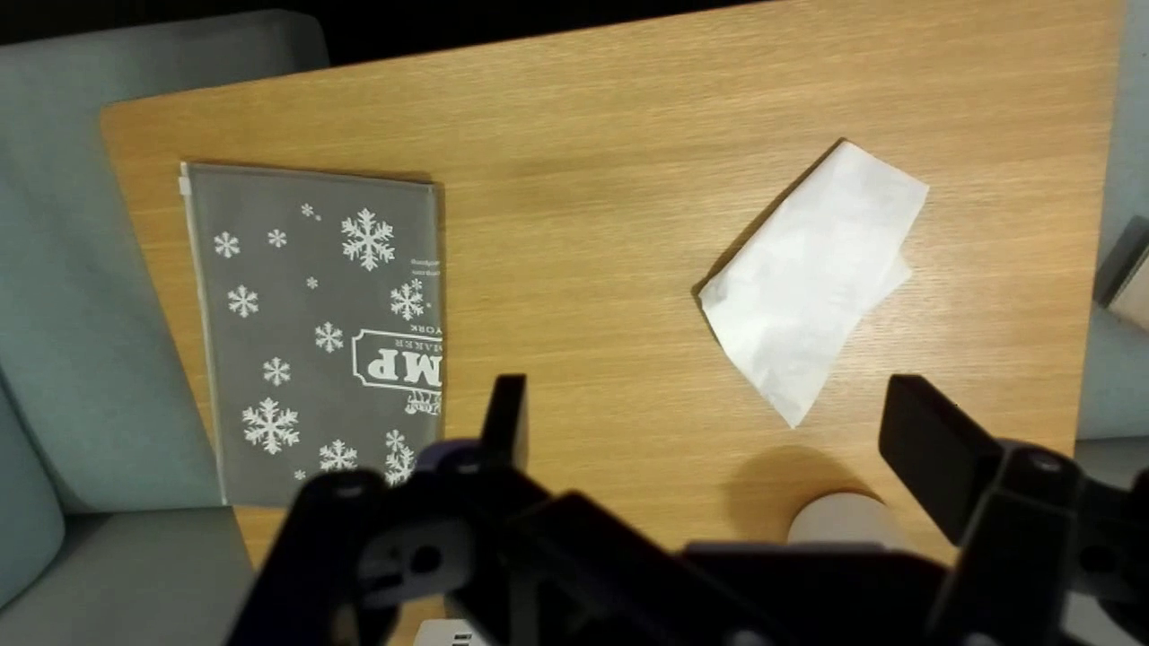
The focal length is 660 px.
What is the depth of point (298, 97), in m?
0.423
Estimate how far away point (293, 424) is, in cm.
48.8
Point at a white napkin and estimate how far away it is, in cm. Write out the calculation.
Pixel: (815, 270)
Edge pixels: (740, 370), (891, 167)
Size in the image = √((891 − 740)² + (370 − 167)²) = 253 px
Actual size ≈ 16.7 cm
Distance from the camera = focal length × actual size / size in the image = 660 × 16.7 / 253 = 43.6 cm
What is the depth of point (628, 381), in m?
0.485
